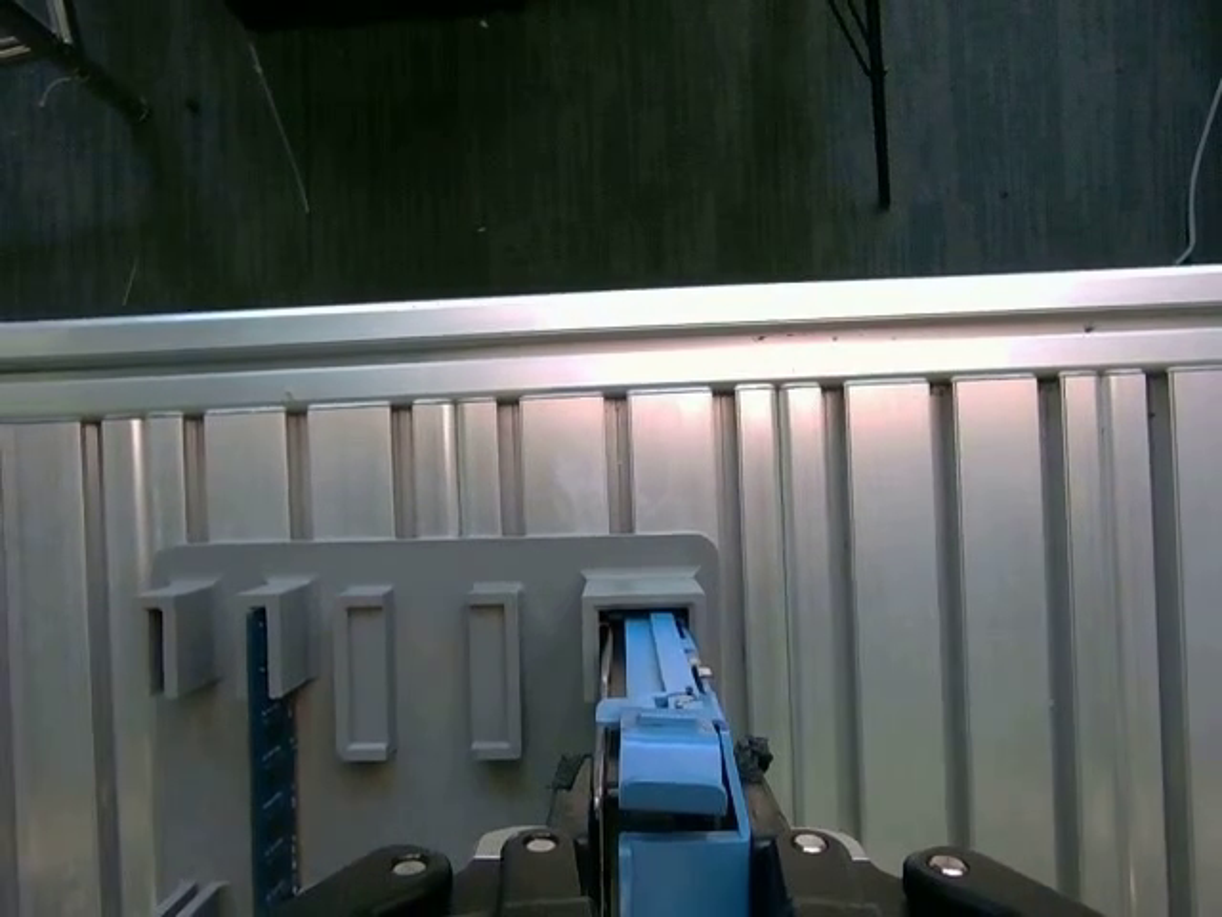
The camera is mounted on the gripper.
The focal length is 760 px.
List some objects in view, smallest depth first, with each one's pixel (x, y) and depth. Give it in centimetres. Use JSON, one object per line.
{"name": "dark blue strip", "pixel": [272, 728], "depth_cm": 25.5}
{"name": "gray plastic holder", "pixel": [436, 688], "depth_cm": 26.9}

